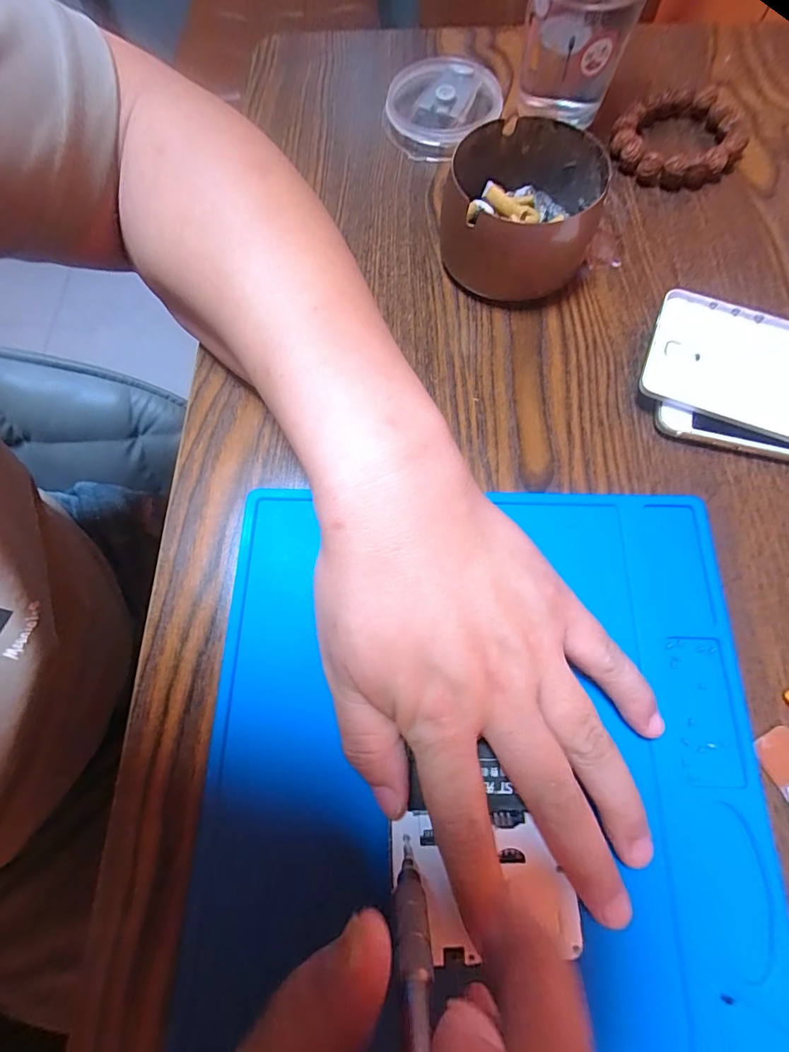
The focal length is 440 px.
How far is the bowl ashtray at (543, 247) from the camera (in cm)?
25.5
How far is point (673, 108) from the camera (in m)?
0.284
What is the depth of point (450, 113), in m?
0.301
